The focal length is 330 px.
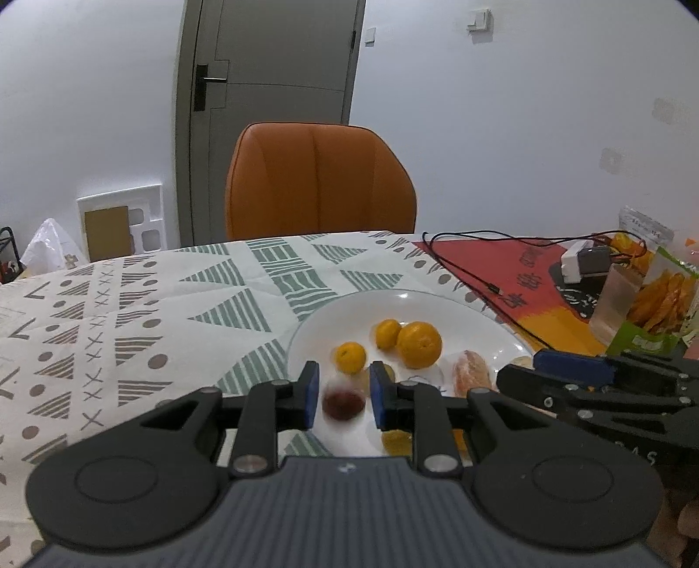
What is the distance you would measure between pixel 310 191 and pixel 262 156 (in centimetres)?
15.0

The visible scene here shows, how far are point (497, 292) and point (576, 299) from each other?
0.183 m

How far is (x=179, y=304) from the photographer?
0.300 meters

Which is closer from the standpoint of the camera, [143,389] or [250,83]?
[143,389]

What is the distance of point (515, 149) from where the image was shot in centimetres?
78.5

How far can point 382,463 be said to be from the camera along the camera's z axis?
0.195 ft

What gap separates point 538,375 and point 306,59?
169.6 centimetres

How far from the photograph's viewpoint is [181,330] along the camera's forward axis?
266mm

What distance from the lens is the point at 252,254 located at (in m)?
0.417

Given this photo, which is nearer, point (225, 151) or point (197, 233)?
point (225, 151)

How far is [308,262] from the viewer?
16.36 inches

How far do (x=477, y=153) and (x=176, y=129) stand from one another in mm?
1288

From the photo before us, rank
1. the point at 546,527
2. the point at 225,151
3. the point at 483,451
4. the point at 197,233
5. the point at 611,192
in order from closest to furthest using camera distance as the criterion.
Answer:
1. the point at 546,527
2. the point at 483,451
3. the point at 611,192
4. the point at 225,151
5. the point at 197,233

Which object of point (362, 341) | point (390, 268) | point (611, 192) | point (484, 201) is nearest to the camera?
point (362, 341)

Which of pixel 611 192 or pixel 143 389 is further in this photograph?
pixel 611 192

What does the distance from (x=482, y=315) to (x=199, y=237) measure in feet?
5.164

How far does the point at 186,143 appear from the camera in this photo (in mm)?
1286

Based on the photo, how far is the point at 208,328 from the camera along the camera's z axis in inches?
10.91

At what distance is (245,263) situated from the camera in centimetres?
39.5

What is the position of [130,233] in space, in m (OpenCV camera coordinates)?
(-1.062, -0.289, 1.329)

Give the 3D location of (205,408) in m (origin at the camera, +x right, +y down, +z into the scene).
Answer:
(-0.039, 0.032, 0.080)

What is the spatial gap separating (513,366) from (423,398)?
98 millimetres

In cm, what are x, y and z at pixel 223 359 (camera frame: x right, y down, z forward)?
(-10.1, 5.6, 25.0)
